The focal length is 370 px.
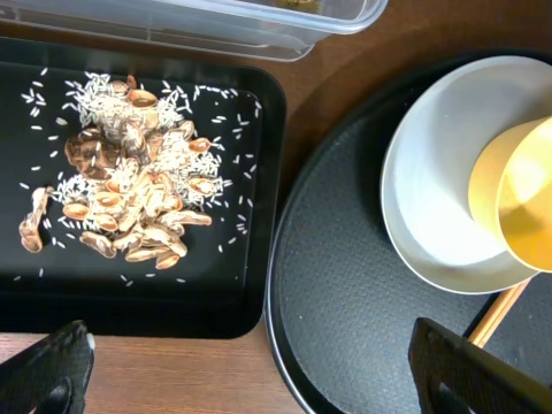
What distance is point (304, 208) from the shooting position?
293 millimetres

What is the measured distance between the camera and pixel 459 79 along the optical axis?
0.290m

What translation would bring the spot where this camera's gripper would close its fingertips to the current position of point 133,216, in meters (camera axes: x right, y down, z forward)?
(-0.097, -0.027, 0.171)

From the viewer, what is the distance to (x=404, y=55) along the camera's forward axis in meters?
0.294

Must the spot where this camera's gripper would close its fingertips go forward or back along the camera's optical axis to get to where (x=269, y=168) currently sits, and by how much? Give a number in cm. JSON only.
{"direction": "forward", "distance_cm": 17.9}

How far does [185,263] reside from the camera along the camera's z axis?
28.7cm

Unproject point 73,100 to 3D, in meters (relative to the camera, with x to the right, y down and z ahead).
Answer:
(-0.141, -0.074, 0.250)

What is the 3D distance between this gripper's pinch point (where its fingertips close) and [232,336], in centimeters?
18.2

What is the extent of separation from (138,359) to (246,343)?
0.089 meters

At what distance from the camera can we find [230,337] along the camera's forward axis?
10.41 inches

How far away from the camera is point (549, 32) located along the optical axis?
31.4cm

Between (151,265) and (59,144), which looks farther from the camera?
(151,265)

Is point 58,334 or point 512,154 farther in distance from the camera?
point 512,154

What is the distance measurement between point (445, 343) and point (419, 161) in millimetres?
246

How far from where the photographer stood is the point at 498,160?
0.290 meters

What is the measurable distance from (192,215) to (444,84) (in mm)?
213

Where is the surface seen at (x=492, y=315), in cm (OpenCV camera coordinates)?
(19.5, 9.8, 34.6)

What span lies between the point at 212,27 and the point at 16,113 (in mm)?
147

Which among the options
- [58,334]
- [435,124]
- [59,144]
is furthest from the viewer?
[435,124]

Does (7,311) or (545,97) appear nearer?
(7,311)

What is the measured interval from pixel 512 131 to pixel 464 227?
0.084 m

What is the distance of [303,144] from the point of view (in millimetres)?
291

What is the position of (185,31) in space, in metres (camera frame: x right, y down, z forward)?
(-0.061, -0.118, 0.246)

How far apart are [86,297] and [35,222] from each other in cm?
6.8

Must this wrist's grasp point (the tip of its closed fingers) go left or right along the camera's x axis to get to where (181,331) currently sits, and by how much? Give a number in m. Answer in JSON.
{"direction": "left", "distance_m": 0.062}

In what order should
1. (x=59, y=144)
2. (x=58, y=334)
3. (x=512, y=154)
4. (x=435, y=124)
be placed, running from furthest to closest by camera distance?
(x=435, y=124), (x=512, y=154), (x=59, y=144), (x=58, y=334)

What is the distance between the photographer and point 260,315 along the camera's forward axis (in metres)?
0.277
